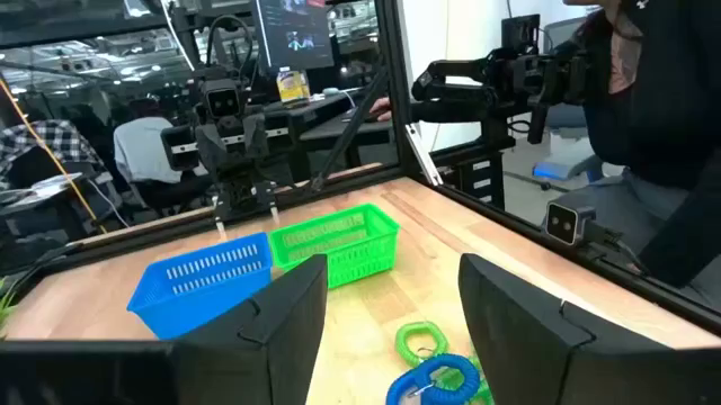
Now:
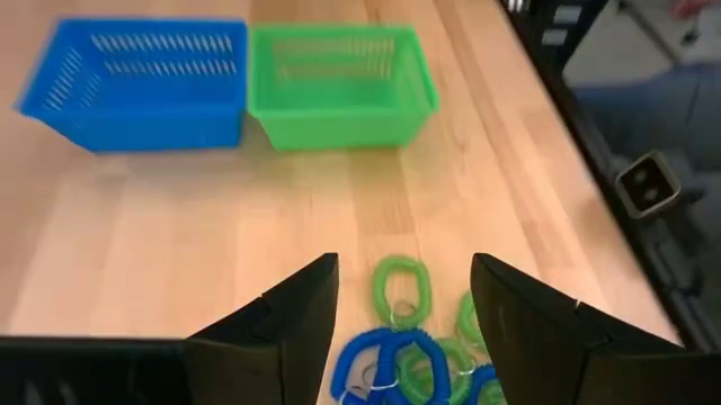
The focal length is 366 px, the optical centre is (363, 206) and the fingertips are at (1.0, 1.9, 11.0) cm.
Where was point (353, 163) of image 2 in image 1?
[358, 288]
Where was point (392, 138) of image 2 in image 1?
[379, 262]
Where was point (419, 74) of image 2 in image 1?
[381, 220]
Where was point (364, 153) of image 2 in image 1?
[364, 281]
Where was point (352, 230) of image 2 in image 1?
[371, 324]
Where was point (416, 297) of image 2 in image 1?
[433, 344]
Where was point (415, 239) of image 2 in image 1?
[418, 313]
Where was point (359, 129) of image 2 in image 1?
[354, 259]
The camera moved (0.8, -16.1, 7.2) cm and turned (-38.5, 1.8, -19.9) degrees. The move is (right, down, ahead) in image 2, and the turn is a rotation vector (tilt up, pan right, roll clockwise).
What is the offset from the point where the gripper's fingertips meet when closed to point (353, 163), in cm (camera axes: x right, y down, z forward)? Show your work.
In image 1: (358, 288)
Lens distortion: small
Without the rotation = (358, 288) rotated by (38.5, -1.8, 19.9) degrees = (362, 24)
Shift in y = 24 − 163 = -139 px
Pixels from centre = 24 − 206 = -182 px
Depth = (focal length × move down − pixels from centre × move ahead) / shift = (366 × (-16.1) − (-182) × 7.2) / (-139) = (-5892.6 − (-1310.4)) / (-139) = -4582.2 / (-139) = 33.0 cm
Right of the camera = (x − centre x) × depth / focal length = (353 − 363) × 33.0 / 366 = -0.9 cm
Down from the camera = (y − centre y) × depth / focal length = (163 − 206) × 33.0 / 366 = -3.9 cm
From the fingertips = (right, down, depth) − fingertips = (-0.9, -3.9, 33.0) − (1.0, 1.9, 11.0) = (-1.9, -5.8, 22.0) cm
Between the fingers? no
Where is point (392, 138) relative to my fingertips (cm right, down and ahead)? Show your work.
In image 1: (379, 262)
Lens distortion: small
Without the rotation = (379, 262) rotated by (38.5, -1.8, 19.9) degrees = (394, 3)
Shift in y = 3 − 138 = -135 px
Pixels from centre = 3 − 206 = -203 px
Depth = (focal length × move down − pixels from centre × move ahead) / shift = (366 × (-16.1) − (-203) × 7.2) / (-135) = (-5892.6 − (-1461.6)) / (-135) = -4431 / (-135) = 32.8 cm
Right of the camera = (x − centre x) × depth / focal length = (392 − 363) × 32.8 / 366 = 2.6 cm
Down from the camera = (y − centre y) × depth / focal length = (138 − 206) × 32.8 / 366 = -6.1 cm
From the fingertips = (right, down, depth) − fingertips = (2.6, -6.1, 32.8) − (1.0, 1.9, 11.0) = (1.6, -8.0, 21.8) cm
Between the fingers? no
